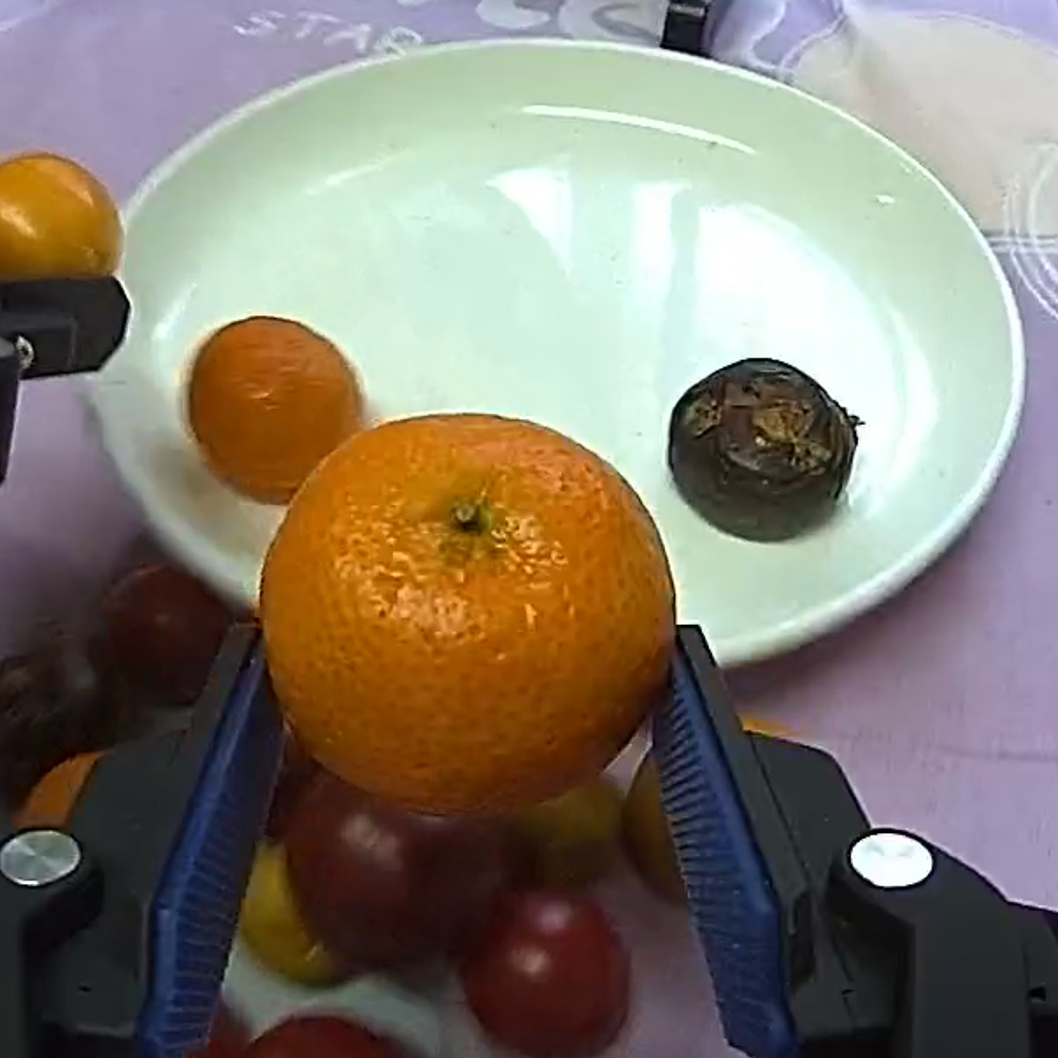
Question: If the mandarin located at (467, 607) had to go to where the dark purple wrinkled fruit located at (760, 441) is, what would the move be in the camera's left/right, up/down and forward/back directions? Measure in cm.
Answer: Right by 6.8 cm; up by 0.7 cm; forward by 14.8 cm.

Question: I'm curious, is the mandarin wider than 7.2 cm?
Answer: No.

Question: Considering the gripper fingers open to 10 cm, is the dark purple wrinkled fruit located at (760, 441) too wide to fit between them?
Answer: No.

